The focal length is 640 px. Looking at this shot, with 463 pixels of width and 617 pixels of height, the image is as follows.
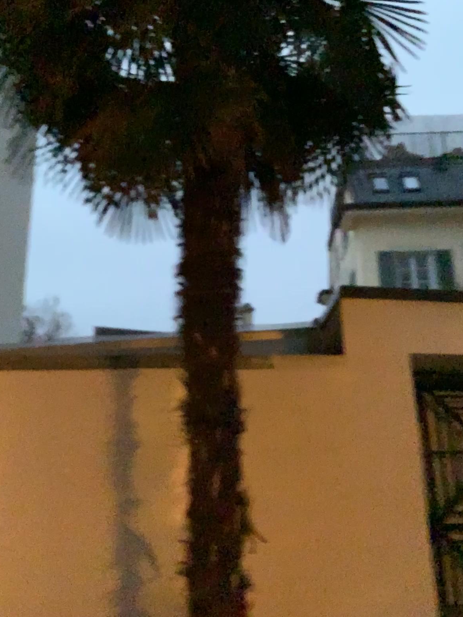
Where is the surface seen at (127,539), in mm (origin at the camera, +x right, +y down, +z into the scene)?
(-575, 1279, 3528)

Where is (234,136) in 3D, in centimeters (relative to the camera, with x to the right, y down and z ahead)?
(1, -85, 315)

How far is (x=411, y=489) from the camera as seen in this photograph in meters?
3.74

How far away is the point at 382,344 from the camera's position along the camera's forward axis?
4014 millimetres

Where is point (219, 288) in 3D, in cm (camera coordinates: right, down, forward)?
(-6, -11, 323)

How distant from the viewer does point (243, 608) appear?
2.84 meters

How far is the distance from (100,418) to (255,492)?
39.3 inches

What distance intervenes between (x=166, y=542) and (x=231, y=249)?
1665mm

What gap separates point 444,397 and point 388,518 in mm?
1074

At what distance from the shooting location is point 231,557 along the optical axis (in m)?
2.89

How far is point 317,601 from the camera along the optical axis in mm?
3499

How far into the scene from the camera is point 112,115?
3184 millimetres

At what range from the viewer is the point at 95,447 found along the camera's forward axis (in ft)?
12.1

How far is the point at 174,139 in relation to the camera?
9.83 feet

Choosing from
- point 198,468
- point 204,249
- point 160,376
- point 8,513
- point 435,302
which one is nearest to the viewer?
point 198,468

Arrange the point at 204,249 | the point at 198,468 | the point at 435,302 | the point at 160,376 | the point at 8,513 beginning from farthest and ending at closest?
the point at 435,302 → the point at 160,376 → the point at 8,513 → the point at 204,249 → the point at 198,468

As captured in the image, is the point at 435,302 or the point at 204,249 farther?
the point at 435,302

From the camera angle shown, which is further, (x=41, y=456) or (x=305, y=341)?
(x=305, y=341)

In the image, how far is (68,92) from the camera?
312 cm

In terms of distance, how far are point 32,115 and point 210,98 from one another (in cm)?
117

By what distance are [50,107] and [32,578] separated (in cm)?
251

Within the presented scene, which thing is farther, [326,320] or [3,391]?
[326,320]

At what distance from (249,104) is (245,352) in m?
1.24
